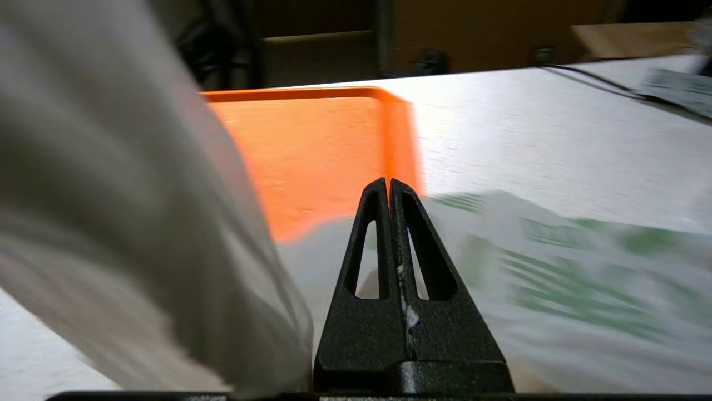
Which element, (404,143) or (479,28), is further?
(479,28)

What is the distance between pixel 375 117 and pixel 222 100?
0.22 metres

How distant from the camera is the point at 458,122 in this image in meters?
0.47

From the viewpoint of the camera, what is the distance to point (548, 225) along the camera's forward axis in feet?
1.17

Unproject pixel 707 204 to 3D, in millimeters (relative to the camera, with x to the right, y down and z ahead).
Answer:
(364, 0, 365)

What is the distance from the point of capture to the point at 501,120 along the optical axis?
0.47m

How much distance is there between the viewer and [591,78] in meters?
0.52

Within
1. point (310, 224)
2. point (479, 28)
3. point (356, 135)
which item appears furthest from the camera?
point (479, 28)

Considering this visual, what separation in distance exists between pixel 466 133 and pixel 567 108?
0.15 metres

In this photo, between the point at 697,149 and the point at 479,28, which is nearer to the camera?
the point at 697,149

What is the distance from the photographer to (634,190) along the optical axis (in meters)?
0.38

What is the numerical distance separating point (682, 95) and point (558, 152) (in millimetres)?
211

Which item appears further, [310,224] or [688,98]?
[688,98]

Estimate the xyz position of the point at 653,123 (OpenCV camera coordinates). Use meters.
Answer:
(0.381, -0.103, 0.452)

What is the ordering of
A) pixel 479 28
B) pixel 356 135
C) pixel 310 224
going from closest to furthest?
pixel 310 224 → pixel 356 135 → pixel 479 28

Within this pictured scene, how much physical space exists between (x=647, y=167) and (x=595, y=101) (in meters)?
0.13

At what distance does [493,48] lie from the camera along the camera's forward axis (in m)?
1.49

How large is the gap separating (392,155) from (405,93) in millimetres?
154

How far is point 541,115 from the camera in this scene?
474mm

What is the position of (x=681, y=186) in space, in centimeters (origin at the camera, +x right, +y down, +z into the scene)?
(35.3, -1.9, 38.4)

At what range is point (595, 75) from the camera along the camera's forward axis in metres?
0.53

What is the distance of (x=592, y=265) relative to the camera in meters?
0.32

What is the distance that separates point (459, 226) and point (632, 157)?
0.24 m
